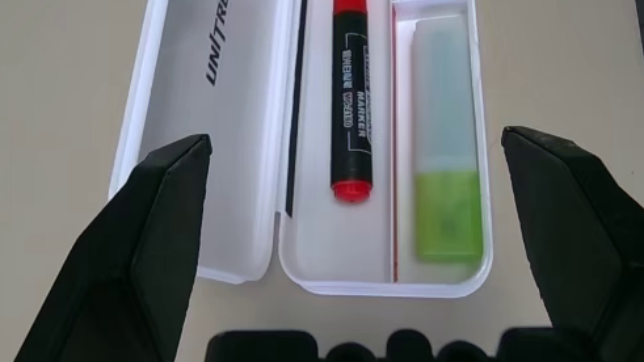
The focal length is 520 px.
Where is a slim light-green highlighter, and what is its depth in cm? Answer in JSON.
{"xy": [447, 194], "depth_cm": 21.2}
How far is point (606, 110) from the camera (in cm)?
21.7
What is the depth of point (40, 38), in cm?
31.5
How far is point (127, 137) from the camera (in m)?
0.148
